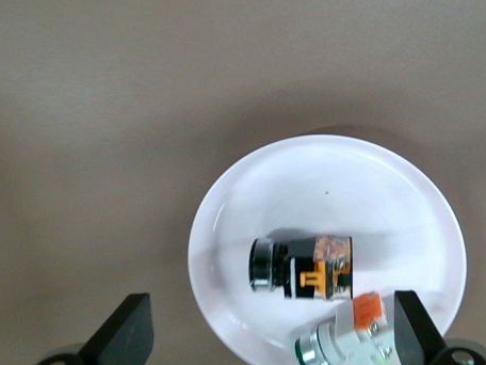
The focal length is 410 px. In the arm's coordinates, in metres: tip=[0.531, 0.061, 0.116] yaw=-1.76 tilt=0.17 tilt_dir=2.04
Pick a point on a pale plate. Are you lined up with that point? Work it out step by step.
Pale plate: at (301, 187)
Going straight down, the gripper lands at: (305, 198)
Error right in the picture ≈ -0.003 m
Error up in the picture ≈ 0.009 m
Picture right, in the arm's axes = (cos(yaw), sin(yaw)) = (cos(-1.76), sin(-1.76)) = (-0.188, -0.982)
Picture up, in the arm's axes = (-sin(yaw), cos(yaw)) = (0.982, -0.188)
Move = error right · picture right + error up · picture up = -0.003 · (-0.188, -0.982) + 0.009 · (0.982, -0.188) = (0.009, 0.001) m
New position = tip + move = (0.531, 0.061) + (0.009, 0.001) = (0.540, 0.062) m
Distance to move = √(0.009² + 0.001²) = 0.009 m
Lined up (within 0.02 m)? 0.009 < 0.02, so yes
